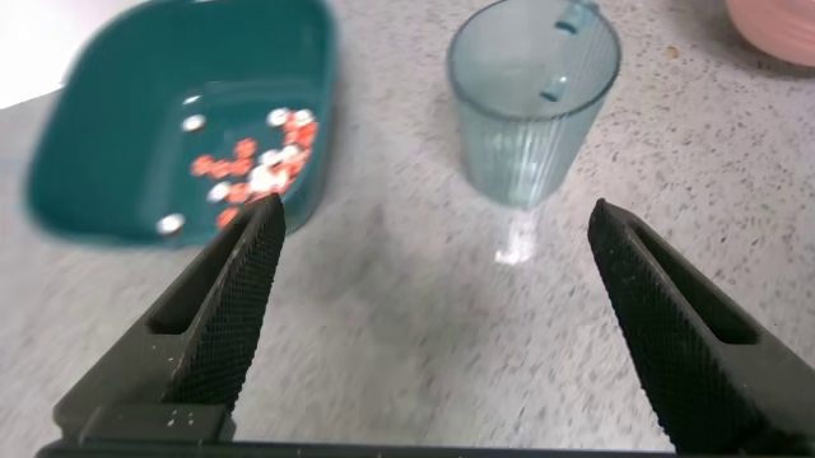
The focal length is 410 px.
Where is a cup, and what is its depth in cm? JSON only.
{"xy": [532, 52], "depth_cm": 24.0}
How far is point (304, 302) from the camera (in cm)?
28.8
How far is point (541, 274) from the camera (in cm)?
26.5
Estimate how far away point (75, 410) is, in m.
0.06
